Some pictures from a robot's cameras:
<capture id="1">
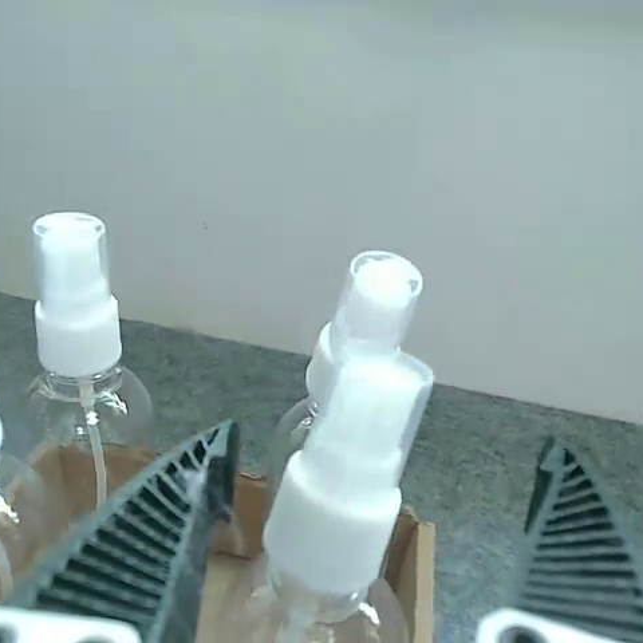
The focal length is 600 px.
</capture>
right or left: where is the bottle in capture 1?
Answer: Left.
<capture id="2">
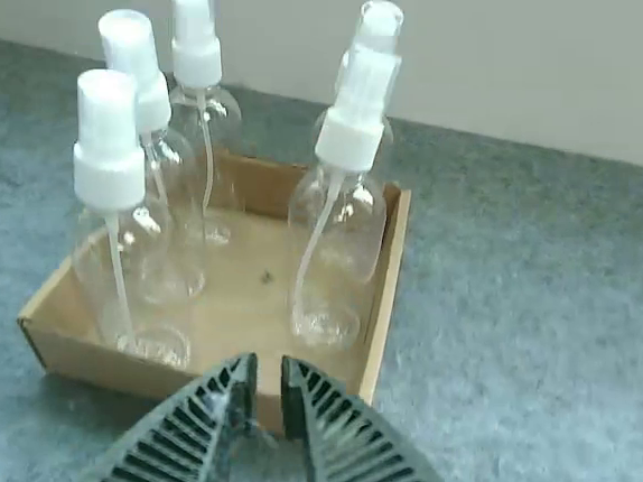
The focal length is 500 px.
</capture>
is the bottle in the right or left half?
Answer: Left.
